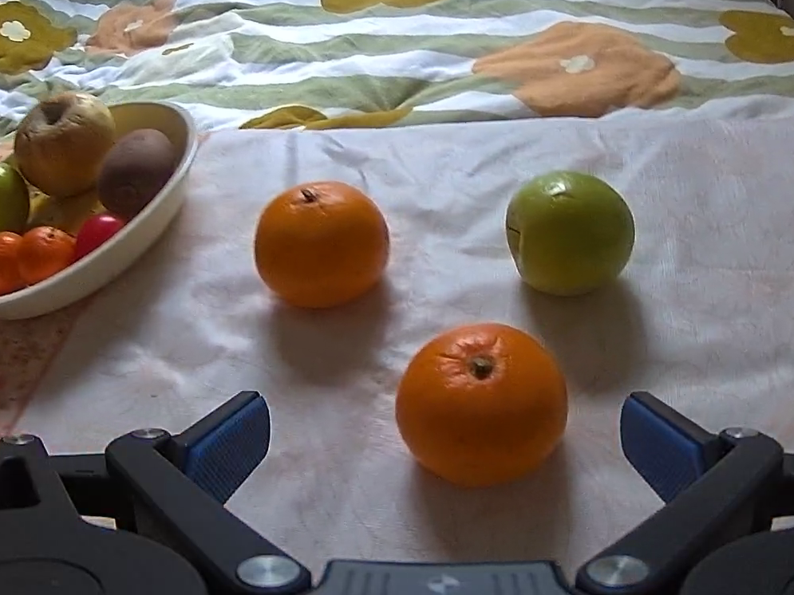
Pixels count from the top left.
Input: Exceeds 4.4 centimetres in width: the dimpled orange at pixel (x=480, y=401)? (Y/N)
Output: Y.
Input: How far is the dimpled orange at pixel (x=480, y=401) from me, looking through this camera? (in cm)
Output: 17.9 centimetres.
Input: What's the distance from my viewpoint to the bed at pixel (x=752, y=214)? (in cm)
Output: 28.5 centimetres.
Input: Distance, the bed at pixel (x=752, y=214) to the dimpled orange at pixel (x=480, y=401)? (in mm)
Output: 198 millimetres.
